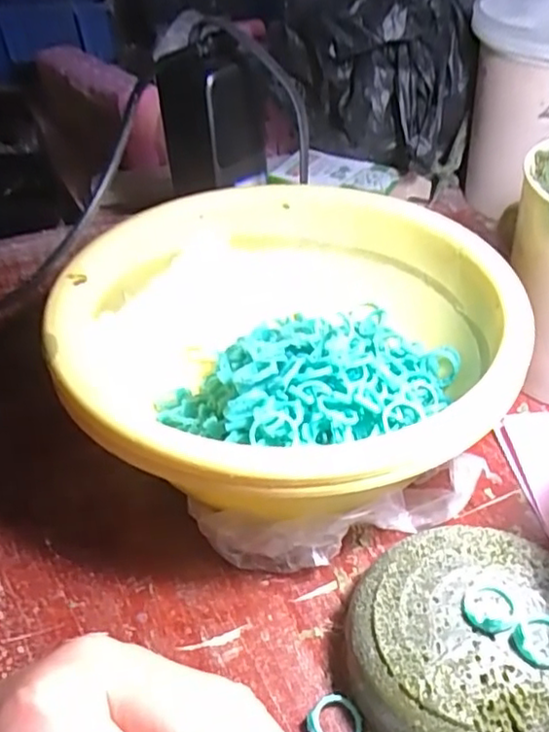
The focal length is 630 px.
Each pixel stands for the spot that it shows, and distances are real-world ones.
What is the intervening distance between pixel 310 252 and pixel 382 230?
1.93 inches

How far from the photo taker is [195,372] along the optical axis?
0.405 meters

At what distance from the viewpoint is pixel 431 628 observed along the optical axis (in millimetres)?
233

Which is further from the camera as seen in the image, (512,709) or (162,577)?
(162,577)

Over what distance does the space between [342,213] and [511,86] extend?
18.9cm

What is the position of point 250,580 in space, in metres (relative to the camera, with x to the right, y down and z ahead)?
(-0.012, 0.104, 0.293)

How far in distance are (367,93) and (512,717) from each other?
478 mm

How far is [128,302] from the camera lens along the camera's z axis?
37.8 centimetres

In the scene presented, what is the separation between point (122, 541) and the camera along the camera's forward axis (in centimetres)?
31.4

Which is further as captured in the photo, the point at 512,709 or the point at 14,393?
the point at 14,393

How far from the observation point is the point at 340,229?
41.0cm

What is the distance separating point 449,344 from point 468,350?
13 millimetres

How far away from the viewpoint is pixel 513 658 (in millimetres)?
219

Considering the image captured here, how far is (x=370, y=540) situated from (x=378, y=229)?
0.190 m

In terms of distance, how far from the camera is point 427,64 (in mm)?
539

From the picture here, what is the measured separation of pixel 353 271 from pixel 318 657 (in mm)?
241

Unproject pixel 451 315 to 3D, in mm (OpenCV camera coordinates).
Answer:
(103, -27, 369)

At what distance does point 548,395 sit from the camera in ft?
1.208

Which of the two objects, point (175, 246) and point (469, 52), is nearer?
point (175, 246)

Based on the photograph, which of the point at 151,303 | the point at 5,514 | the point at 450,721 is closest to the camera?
the point at 450,721

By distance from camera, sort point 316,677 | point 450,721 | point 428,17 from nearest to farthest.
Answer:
point 450,721
point 316,677
point 428,17

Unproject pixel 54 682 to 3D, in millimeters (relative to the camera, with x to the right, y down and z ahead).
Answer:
(-59, 85, 161)

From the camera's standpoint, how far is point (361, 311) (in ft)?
1.357
